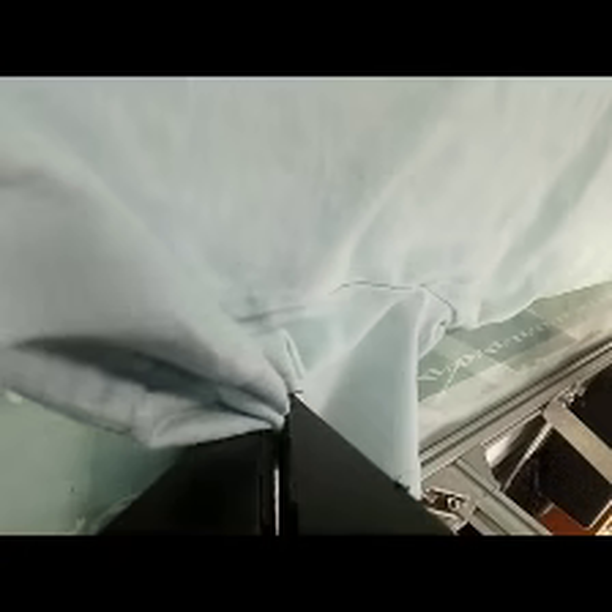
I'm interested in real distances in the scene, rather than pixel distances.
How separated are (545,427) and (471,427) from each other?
13.3 centimetres

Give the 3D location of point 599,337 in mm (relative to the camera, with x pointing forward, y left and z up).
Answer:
(607, -291, -19)

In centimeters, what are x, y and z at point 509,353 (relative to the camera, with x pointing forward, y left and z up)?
(42.2, -14.5, -2.4)

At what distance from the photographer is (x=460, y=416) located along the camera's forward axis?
42.9 centimetres

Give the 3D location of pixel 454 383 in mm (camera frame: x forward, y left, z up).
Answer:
(379, -98, -39)

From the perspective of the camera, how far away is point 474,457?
0.455 m

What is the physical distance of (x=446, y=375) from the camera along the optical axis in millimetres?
360

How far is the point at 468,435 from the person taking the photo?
0.454m

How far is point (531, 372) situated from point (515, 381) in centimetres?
2.8

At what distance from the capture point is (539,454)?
1.963 feet

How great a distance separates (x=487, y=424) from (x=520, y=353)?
62 millimetres

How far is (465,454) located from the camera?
0.452 metres

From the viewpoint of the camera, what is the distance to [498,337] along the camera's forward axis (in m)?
0.382

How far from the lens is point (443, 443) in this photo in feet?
1.410

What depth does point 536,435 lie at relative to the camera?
0.558 metres

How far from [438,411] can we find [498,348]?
5.4cm
